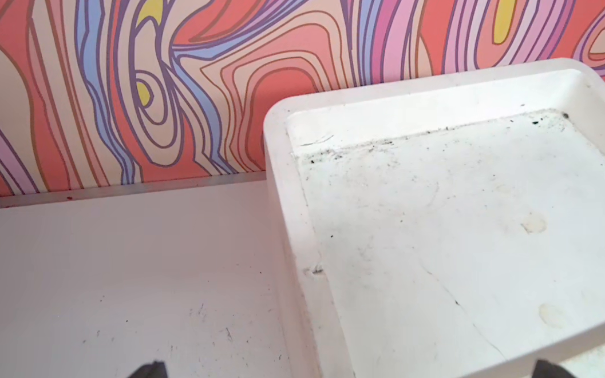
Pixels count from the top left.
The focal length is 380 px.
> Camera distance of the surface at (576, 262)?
8.6 inches
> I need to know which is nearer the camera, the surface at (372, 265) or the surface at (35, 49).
the surface at (372, 265)
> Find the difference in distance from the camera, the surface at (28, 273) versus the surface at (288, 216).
11.3 inches
